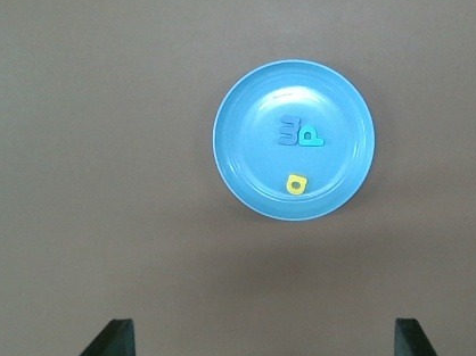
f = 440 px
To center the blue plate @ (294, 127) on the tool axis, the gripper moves 10 mm right and 70 mm up.
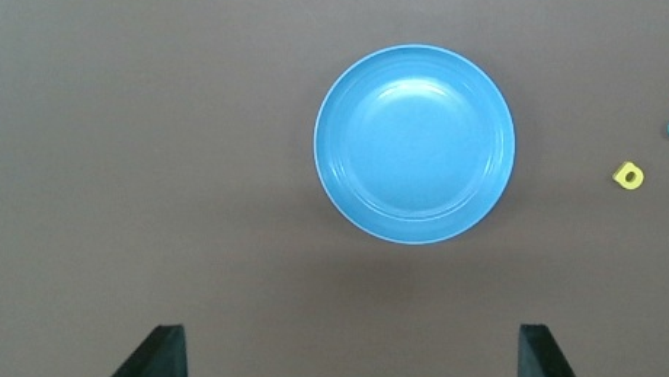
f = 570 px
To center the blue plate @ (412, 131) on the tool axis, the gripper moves 32 mm right and 19 mm up.
